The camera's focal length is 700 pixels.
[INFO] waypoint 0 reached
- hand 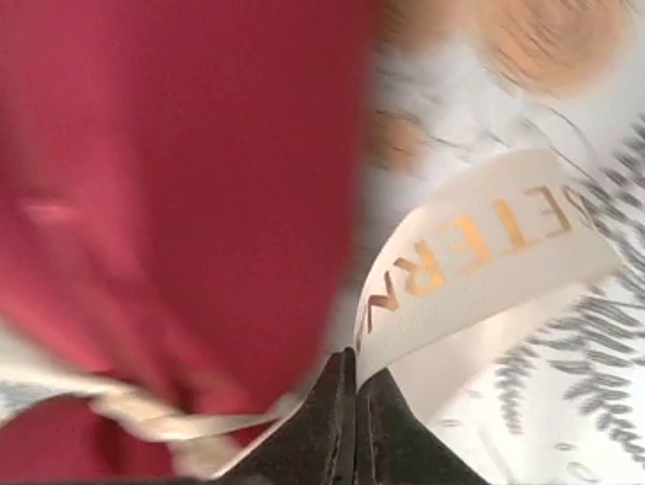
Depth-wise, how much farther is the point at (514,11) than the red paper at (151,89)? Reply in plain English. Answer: 2.6 centimeters.
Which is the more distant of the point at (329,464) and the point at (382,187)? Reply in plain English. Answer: The point at (382,187) sits farther back.
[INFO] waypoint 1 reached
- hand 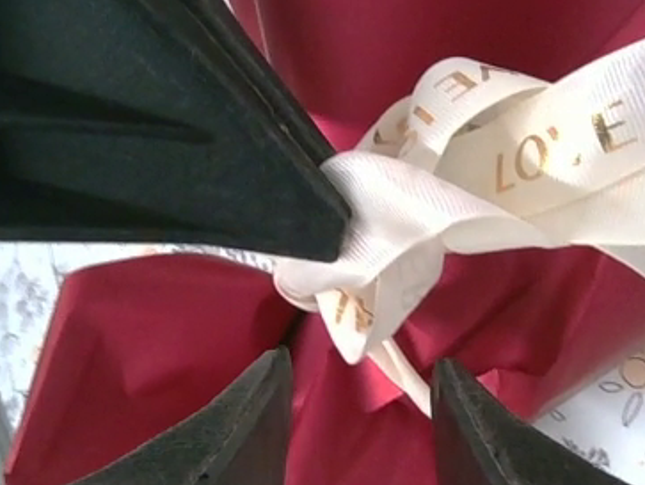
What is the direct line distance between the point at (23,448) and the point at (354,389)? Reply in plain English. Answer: I'd say 9.8 centimeters.
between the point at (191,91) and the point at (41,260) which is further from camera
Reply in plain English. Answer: The point at (41,260) lies farther out.
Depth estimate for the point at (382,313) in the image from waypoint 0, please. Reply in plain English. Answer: Around 13.8 centimeters.
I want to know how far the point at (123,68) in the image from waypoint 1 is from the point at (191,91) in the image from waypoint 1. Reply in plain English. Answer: Around 1.2 centimeters, point to point.
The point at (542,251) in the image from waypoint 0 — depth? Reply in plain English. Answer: Estimated at 14.0 centimeters.
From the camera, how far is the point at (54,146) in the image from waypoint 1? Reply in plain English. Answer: Its depth is about 13.6 centimeters.
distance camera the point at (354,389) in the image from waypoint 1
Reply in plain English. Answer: It's 21.4 centimeters away.
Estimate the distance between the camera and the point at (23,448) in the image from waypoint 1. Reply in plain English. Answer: Estimated at 20.3 centimeters.
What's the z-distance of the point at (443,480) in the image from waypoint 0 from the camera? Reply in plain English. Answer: Around 8.0 centimeters.
